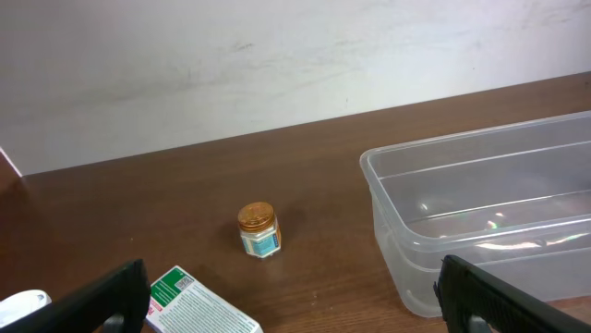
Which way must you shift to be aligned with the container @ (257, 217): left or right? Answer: left
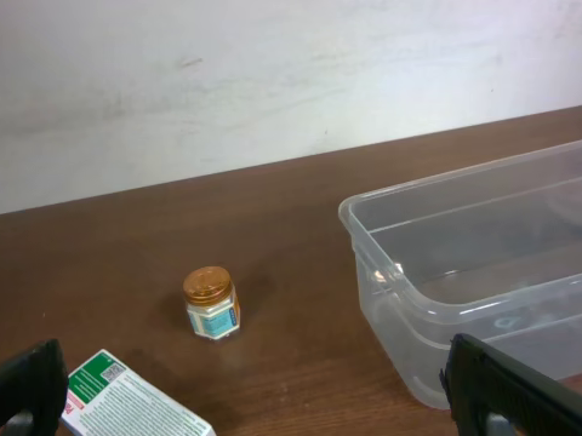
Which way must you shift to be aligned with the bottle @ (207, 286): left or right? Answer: left
